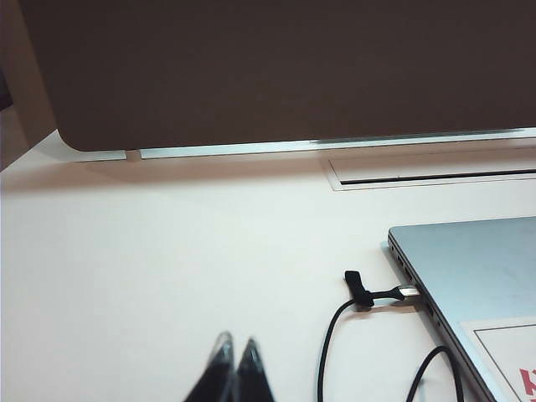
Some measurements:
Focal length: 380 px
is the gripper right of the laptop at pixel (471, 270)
Nope
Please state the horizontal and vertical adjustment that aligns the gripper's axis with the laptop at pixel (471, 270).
Right: 6.9in, then down: 5.2in.
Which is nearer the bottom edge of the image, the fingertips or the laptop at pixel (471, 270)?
The fingertips.
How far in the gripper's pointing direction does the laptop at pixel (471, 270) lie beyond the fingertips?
7.7in.
